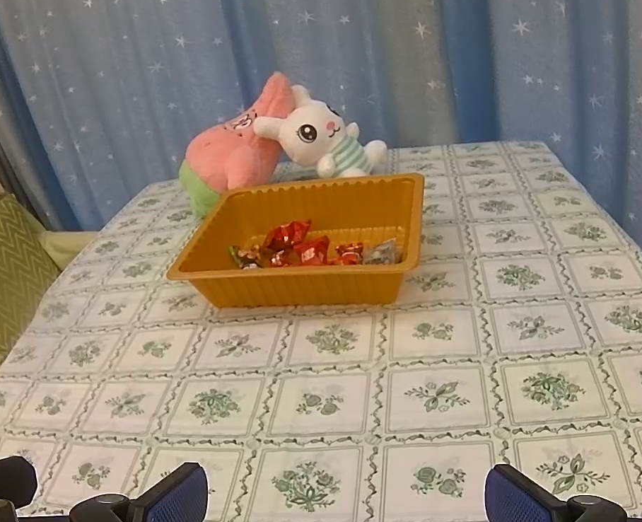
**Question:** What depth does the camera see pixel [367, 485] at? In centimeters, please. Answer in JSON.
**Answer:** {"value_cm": 35.8}

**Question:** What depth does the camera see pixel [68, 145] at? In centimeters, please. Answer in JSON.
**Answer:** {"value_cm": 141.8}

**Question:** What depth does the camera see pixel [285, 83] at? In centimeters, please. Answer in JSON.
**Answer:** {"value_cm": 78.8}

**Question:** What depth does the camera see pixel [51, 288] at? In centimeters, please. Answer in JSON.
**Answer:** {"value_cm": 73.1}

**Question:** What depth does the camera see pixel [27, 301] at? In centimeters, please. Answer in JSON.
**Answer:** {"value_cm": 130.6}

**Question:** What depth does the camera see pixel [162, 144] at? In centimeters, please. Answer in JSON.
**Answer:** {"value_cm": 126.0}

